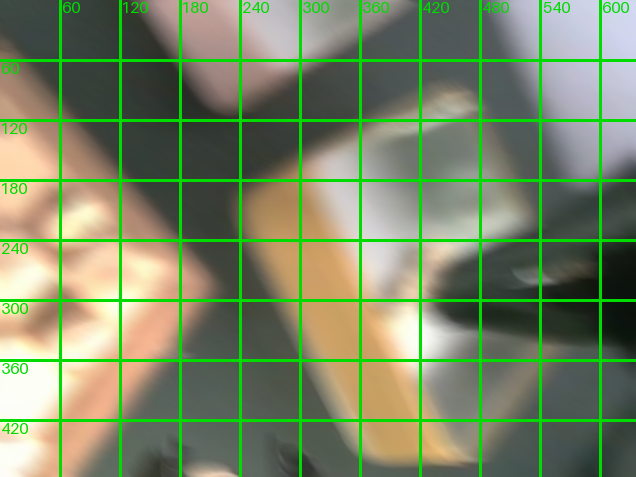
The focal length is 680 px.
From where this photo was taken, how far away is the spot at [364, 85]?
Approximately 50.0 cm.

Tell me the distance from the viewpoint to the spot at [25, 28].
Approximately 31.4 cm.

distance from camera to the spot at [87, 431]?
Approximately 25.7 cm.

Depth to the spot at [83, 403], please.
Approximately 25.9 cm.

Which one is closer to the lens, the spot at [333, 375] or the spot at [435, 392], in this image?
The spot at [333, 375].

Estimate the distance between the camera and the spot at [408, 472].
Approximately 42.0 cm.

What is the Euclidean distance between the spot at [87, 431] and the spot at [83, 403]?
Approximately 1.1 cm.

